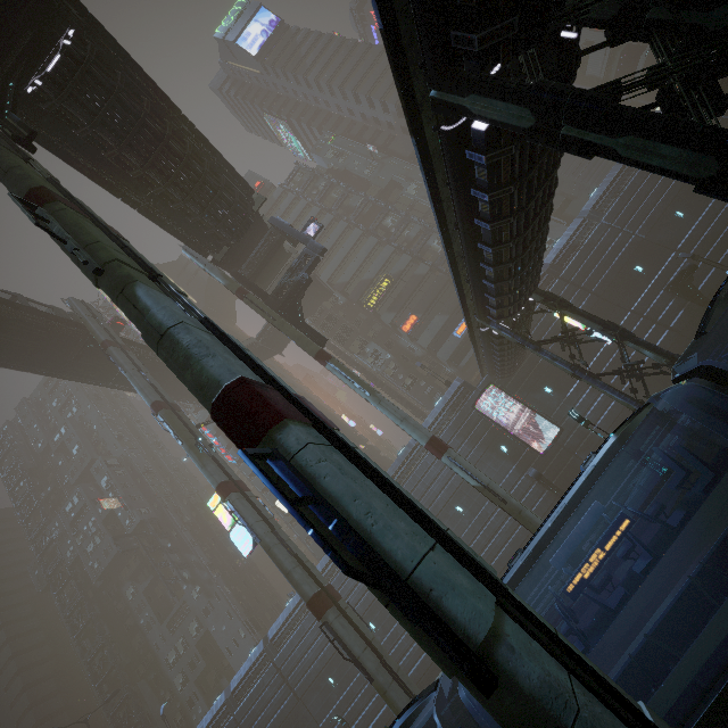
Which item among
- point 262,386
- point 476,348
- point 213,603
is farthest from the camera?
point 213,603

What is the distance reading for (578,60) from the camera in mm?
8172

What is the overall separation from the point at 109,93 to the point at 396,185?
47294 mm

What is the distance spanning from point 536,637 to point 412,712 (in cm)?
593

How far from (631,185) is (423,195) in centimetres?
2801

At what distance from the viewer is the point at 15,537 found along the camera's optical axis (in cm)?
7844

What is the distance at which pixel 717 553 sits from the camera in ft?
26.5

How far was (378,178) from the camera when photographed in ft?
188

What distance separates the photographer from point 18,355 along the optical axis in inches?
1211

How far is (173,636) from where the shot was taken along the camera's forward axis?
2045 inches

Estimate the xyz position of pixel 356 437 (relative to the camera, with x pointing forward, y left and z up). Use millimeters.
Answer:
(59094, 1200, -11911)

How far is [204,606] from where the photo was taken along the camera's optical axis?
2023 inches

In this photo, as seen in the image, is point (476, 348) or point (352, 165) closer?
point (476, 348)

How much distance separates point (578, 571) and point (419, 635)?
4.76 metres

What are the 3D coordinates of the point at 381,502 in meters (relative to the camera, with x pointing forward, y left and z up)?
(4.79, -0.23, -1.82)

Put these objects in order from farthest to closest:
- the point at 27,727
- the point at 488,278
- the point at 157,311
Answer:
the point at 27,727
the point at 488,278
the point at 157,311

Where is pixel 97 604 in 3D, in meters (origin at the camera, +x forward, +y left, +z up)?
(56.19, 41.17, -37.14)

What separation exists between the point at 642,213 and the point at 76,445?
8865 cm

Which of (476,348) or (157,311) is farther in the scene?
(476,348)

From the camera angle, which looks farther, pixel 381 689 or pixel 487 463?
pixel 487 463

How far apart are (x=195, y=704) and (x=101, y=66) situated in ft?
222

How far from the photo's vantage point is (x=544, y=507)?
1094 inches

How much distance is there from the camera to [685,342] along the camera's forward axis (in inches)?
1079
